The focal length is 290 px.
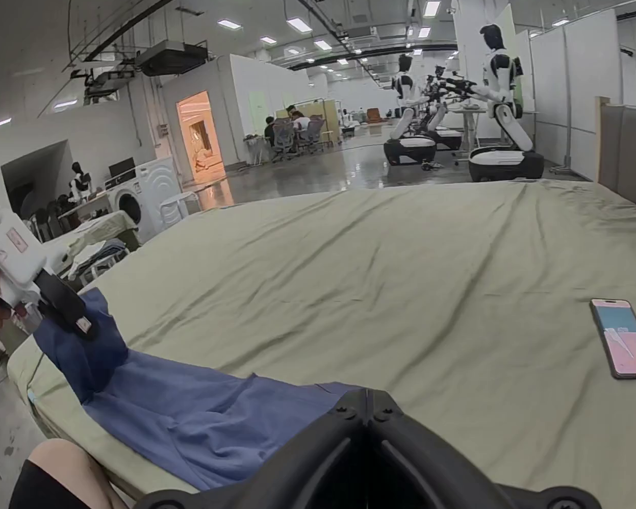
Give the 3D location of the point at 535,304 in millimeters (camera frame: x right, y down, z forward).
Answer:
(335, 76, 358)

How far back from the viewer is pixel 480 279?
0.45 meters

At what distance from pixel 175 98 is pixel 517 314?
921.2 centimetres

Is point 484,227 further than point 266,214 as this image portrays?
No

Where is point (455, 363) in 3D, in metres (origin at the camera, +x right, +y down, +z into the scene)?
(0.166, 0.134, 0.312)

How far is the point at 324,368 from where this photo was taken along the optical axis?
14.08 inches

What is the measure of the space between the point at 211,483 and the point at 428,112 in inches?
221.77

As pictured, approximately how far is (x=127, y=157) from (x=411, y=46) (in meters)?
8.41

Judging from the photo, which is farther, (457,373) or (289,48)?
(289,48)

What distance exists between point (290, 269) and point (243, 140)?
7.56 metres

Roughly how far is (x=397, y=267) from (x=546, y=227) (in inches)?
16.43

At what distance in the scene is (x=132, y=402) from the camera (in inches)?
13.52

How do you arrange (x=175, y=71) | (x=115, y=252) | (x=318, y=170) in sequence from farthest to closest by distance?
1. (x=175, y=71)
2. (x=318, y=170)
3. (x=115, y=252)

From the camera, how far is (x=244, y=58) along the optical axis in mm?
6773

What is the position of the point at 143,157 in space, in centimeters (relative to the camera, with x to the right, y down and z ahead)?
(-495.5, -270.4, 704.9)

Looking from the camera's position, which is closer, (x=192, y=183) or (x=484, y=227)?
(x=484, y=227)

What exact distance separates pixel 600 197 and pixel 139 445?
1.34 m

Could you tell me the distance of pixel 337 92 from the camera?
24.884 ft

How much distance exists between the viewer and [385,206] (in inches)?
35.79

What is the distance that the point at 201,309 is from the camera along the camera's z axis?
0.56 metres

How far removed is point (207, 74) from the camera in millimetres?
6583

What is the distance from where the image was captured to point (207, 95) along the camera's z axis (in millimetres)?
6868

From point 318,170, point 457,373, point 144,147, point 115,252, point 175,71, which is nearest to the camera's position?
point 457,373
